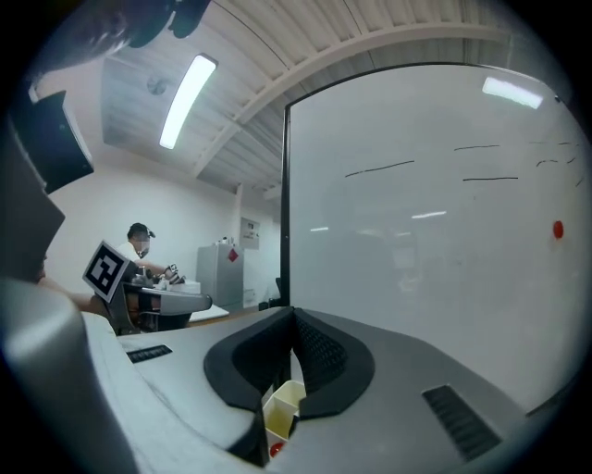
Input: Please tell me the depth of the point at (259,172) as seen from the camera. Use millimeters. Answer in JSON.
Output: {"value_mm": 2808}
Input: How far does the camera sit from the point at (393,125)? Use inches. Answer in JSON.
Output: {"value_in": 8.2}
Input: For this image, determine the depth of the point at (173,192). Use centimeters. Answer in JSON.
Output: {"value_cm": 204.9}
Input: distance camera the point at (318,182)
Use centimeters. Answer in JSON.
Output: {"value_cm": 28.0}
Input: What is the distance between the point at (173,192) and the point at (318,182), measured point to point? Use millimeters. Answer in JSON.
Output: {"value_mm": 2989}
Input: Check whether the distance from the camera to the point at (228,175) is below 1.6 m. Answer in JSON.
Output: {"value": false}
